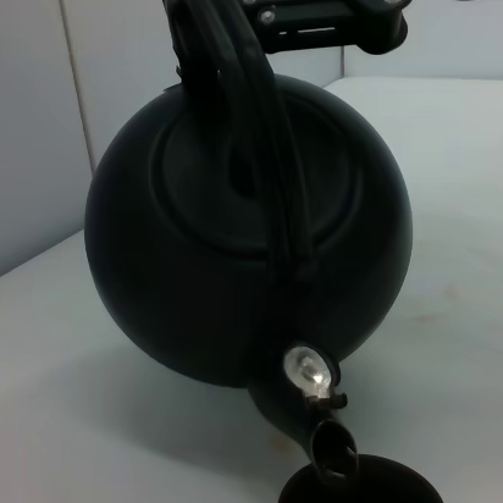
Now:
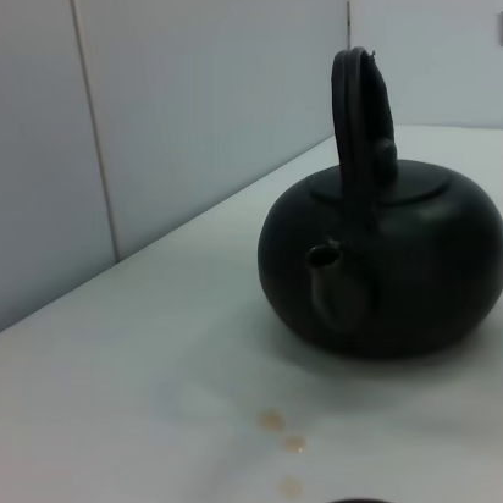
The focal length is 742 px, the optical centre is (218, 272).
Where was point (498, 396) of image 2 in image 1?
[494, 348]
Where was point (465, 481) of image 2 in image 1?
[460, 435]
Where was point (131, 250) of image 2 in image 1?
hidden
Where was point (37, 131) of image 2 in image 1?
[12, 77]
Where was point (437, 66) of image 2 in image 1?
[431, 14]
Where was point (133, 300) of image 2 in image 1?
hidden
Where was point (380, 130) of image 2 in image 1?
moved
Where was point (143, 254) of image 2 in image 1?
hidden
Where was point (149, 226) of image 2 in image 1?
hidden
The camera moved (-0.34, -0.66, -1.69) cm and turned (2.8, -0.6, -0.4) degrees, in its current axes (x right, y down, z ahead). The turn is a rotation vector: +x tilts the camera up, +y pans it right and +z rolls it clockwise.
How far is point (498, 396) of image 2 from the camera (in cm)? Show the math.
Match in image 1: (494, 348)
Lens distortion: small
Corrected for the turn = (494, 348) rotated by (-2.8, 0.6, 0.4) degrees = (504, 387)
Shift in y = 387 - 396 = -9 px, too small to triangulate
Depth by eye ≈ 35.8 cm
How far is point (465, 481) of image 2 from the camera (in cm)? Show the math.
Match in image 1: (460, 435)
Lens distortion: small
Corrected for the turn = (460, 435) rotated by (-2.8, 0.6, 0.4) degrees = (470, 476)
Shift in x = 470 - 465 = 5 px, too small to triangulate
Depth by eye ≈ 30.9 cm
